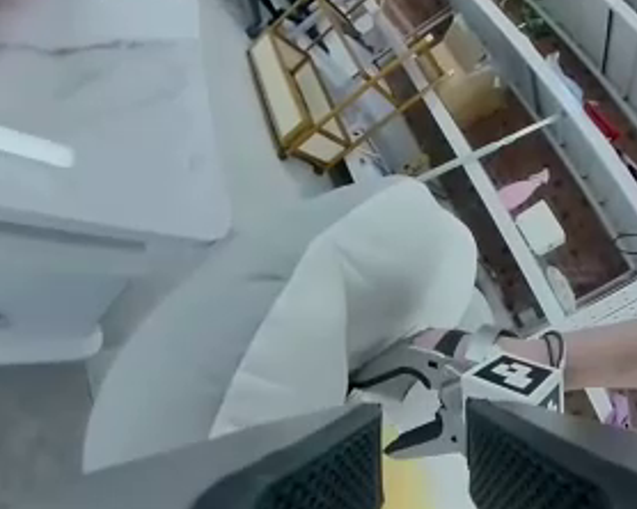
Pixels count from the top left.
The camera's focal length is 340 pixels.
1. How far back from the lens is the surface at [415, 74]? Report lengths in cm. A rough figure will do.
About 127 centimeters
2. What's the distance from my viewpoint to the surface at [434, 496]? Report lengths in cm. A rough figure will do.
About 62 centimeters
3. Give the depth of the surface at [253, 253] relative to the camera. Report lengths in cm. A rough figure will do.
About 30 centimeters
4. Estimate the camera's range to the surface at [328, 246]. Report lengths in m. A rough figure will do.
About 0.30 meters
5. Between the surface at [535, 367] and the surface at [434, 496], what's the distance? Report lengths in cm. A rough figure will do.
About 55 centimeters
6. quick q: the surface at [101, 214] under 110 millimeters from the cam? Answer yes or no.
No
